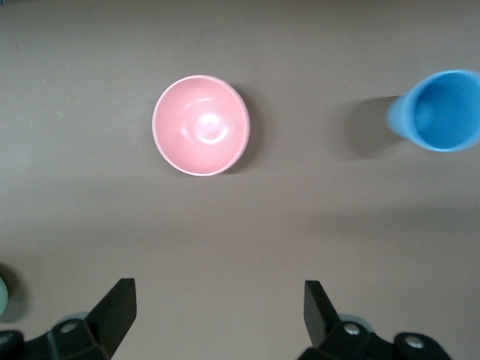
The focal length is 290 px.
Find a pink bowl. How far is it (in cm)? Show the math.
Location: (200, 123)
Edges: (201, 75), (201, 175)
Apparent size = 175 - 75 = 100 px
Physical size ≈ 13.6 cm
Distance from the camera = focal length · physical size / apparent size = 290 · 13.6 / 100 = 39.4 cm
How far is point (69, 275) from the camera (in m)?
0.544
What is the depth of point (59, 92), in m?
0.480
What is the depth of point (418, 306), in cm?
45.0
